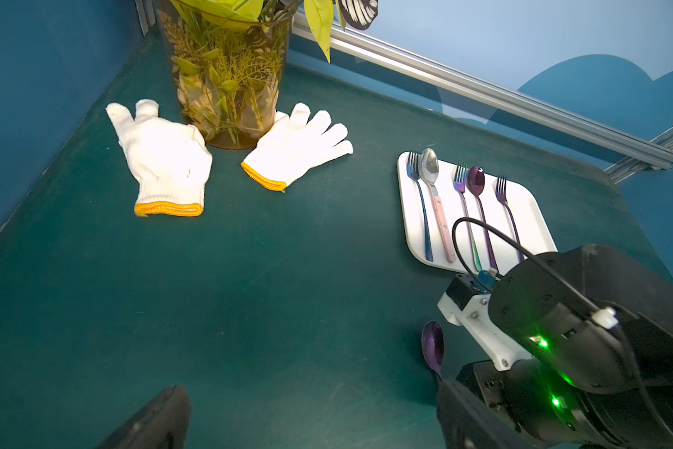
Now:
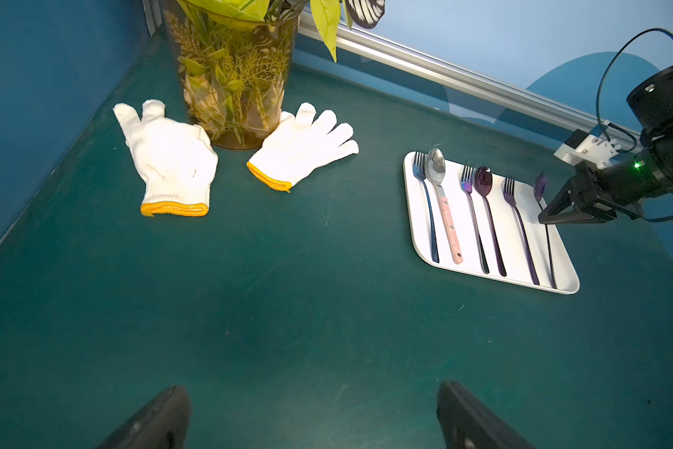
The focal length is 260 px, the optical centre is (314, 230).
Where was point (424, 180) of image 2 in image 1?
[417, 180]
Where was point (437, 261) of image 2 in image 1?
[430, 260]
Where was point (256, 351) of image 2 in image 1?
[251, 351]
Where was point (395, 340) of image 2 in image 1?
[390, 338]
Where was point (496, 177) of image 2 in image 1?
[488, 176]
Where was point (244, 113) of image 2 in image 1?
[238, 113]
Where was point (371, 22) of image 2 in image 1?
[364, 24]
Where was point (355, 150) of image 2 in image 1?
[350, 150]
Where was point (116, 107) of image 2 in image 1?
[109, 107]
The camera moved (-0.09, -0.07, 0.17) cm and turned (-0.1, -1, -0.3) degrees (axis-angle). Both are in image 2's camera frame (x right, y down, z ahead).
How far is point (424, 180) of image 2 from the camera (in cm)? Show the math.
In image 1: (417, 180)
Lens distortion: small
With the camera's turn undone = (417, 180) rotated by (0.1, 1, 0.3) degrees = (423, 180)
Disparity in x = 423 - 424 = -1 px, too small to triangulate
Estimated depth: about 43.8 cm
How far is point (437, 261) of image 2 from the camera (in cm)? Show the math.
In image 1: (430, 260)
Lens distortion: small
With the camera's turn undone = (430, 260) rotated by (0.1, 1, 0.3) degrees = (435, 260)
Disparity in x = 435 - 437 = -2 px, too small to triangulate
Estimated depth: about 36.9 cm
